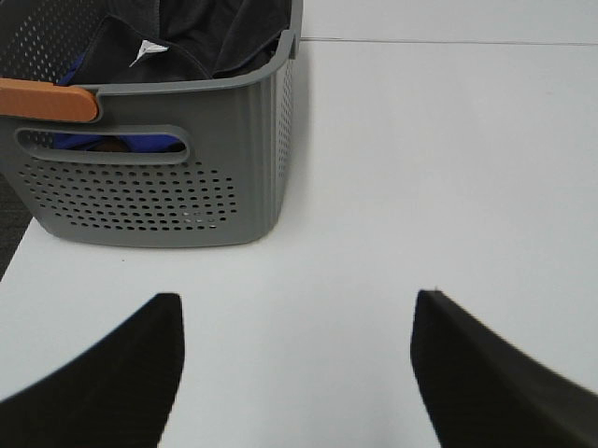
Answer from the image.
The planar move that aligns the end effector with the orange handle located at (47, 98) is 6.0 inches left and 1.2 inches up.
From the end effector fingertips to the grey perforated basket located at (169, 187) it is 10.7 inches.
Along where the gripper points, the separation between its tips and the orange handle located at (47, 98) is 7.6 inches.
